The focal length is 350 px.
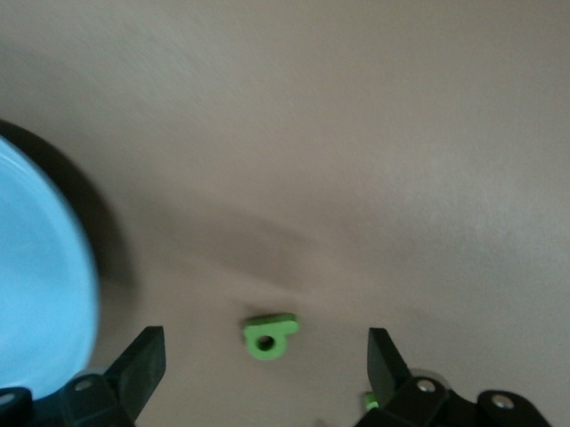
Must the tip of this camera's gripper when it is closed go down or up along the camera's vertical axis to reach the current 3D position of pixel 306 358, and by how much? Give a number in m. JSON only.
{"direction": "down", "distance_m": 0.027}

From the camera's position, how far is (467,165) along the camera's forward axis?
0.19 m

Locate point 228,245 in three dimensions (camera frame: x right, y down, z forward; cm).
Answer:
(-3.5, 1.6, 20.1)

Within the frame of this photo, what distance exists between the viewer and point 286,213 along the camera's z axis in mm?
197

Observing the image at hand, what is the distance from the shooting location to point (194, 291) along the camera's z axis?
0.678 ft

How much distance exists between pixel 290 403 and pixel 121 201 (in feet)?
0.54

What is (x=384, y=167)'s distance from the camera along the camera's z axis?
0.19 metres

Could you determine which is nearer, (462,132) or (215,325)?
(462,132)

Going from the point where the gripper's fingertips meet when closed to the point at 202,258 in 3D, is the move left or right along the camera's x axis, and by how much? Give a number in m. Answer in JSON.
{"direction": "left", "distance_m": 0.040}

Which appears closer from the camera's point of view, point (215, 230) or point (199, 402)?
point (215, 230)

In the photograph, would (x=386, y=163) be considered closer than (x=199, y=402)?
Yes

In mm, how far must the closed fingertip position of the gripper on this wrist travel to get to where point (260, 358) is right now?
53

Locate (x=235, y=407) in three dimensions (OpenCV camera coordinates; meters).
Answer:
(-0.034, 0.124, 0.223)

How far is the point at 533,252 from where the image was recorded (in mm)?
202

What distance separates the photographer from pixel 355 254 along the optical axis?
7.97 inches

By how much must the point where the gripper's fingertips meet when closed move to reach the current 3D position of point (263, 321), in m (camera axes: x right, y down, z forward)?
(-0.005, 0.001, 0.043)

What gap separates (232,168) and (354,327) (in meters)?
0.12

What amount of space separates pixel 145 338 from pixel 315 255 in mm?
102

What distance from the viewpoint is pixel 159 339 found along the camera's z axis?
0.477 ft

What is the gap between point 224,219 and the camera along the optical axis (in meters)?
0.20

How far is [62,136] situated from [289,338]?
175 mm

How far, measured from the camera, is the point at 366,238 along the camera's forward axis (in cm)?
20.0

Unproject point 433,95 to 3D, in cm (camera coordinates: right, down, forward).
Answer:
(7.8, -6.5, 18.4)

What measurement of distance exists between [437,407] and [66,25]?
0.23 m

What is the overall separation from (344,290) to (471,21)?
16.0 cm
